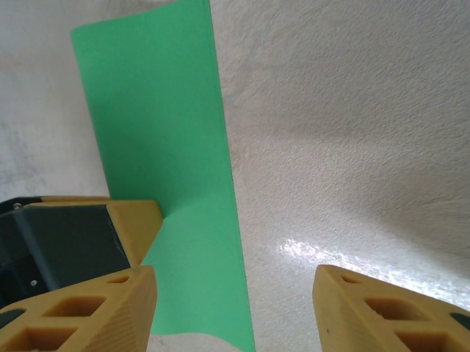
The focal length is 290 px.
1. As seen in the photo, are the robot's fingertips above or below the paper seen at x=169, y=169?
The robot's fingertips appear below the paper seen at x=169, y=169 in the photo.
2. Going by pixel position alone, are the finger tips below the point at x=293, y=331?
No.
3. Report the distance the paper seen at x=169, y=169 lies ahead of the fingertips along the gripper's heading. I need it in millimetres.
Ignoring sideways offset, the paper seen at x=169, y=169 is ahead of the fingertips along the tool axis by 81 millimeters.
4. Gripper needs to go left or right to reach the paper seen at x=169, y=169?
The paper seen at x=169, y=169 lies to the gripper's left.
